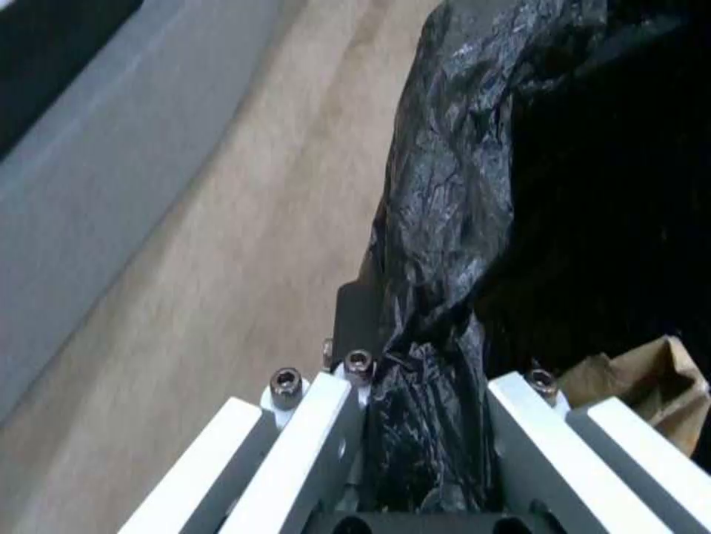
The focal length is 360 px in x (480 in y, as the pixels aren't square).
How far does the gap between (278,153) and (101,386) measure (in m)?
0.341

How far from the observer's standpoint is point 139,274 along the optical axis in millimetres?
483

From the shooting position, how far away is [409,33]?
29.43 inches

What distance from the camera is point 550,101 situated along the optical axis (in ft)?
0.458

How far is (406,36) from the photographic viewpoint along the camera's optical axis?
740mm

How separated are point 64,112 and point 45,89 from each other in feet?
0.076

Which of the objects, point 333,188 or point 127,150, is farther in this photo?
point 333,188

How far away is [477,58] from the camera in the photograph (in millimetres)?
116

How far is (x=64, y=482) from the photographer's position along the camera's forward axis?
1.258ft

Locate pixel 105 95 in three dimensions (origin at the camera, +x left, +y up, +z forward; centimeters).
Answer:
(25.2, 13.2, 35.9)

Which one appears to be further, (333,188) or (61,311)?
(333,188)

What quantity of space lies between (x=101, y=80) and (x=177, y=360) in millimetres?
243

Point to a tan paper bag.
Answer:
(652, 385)

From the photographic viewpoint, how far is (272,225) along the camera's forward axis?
1.746 feet

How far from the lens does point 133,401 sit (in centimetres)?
42.1

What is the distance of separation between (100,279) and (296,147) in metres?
0.309

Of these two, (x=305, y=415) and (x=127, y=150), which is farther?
(x=127, y=150)

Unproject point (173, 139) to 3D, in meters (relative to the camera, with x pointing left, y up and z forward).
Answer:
(0.240, 0.129, 0.471)
